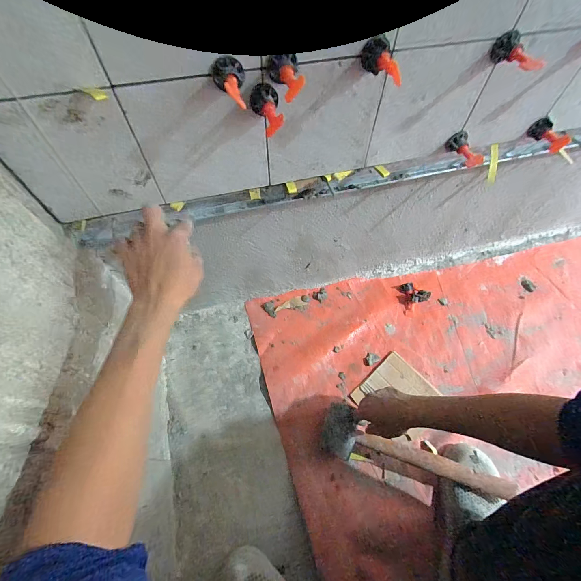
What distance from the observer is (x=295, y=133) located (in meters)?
0.38

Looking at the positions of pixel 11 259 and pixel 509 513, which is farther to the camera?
pixel 509 513

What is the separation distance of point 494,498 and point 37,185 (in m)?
0.82

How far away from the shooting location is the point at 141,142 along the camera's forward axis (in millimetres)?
342

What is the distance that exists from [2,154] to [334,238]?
0.51m

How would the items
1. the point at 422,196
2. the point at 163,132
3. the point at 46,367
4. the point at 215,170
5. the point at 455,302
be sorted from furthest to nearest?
the point at 455,302, the point at 422,196, the point at 215,170, the point at 163,132, the point at 46,367

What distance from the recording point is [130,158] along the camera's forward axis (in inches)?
13.93

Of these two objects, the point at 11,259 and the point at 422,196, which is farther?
the point at 422,196

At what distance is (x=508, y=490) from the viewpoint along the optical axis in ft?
1.61

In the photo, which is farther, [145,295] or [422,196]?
[422,196]

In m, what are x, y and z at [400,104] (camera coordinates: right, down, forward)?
(0.144, -0.244, 0.391)

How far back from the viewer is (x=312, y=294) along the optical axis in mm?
770

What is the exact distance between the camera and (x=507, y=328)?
72.2cm

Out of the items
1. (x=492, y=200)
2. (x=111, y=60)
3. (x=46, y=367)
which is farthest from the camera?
(x=492, y=200)

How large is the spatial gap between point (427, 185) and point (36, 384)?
2.139 feet

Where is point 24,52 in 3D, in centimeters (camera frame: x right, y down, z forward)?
(-22.6, -20.2, 25.4)

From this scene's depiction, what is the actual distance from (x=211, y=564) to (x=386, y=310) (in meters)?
0.61

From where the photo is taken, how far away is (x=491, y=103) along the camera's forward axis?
1.409 feet

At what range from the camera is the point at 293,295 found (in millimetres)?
767

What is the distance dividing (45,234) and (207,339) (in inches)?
15.80

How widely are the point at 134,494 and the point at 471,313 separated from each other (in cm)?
77.9

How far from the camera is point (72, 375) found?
0.35 metres

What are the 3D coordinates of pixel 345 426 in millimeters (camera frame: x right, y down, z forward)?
(105, 259, 569)
